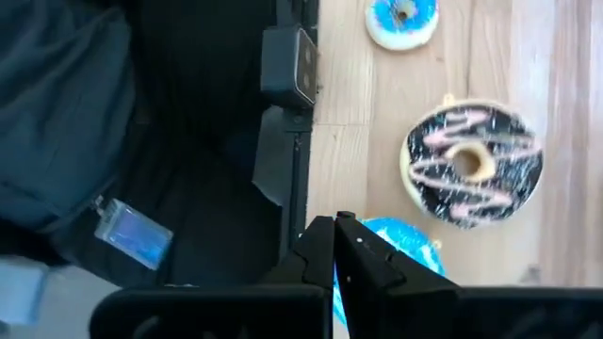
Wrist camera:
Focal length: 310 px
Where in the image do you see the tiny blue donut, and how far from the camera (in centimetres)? column 401, row 19, 21.0 cm
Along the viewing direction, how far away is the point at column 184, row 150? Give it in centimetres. ~44.6 cm
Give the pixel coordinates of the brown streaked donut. column 472, row 165
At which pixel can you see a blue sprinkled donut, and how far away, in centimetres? column 411, row 241, 18.7 cm
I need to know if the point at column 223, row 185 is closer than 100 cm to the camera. yep
